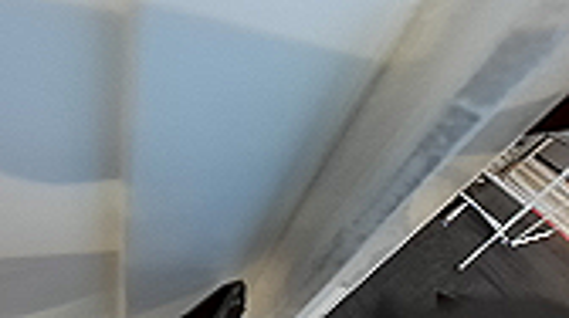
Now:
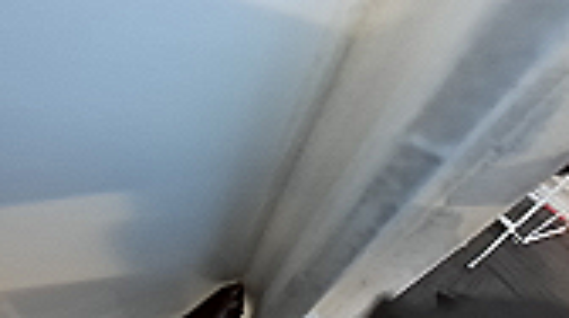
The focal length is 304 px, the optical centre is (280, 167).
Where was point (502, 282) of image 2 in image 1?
[492, 283]
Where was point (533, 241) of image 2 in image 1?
[521, 245]
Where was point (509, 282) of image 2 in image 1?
[498, 284]
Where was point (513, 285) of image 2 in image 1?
[501, 287]
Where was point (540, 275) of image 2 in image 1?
[527, 278]
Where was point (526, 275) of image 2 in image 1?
[514, 277]
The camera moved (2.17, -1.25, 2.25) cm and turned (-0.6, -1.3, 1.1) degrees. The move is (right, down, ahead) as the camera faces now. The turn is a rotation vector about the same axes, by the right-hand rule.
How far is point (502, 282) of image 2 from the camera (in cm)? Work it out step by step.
Same point in image 1: (492, 283)
Lens distortion: small
Without the rotation = (492, 283) rotated by (0.6, 1.3, -1.1) degrees = (504, 277)
Shift in y = 277 - 282 = -5 px, too small to triangulate
Estimated depth ≈ 146.9 cm
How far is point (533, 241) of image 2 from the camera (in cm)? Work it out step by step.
Same point in image 1: (521, 245)
Lens distortion: small
Without the rotation = (521, 245) rotated by (0.6, 1.3, -1.1) degrees = (533, 238)
Shift in y = 238 - 241 = -3 px, too small to triangulate
Estimated depth ≈ 179.5 cm
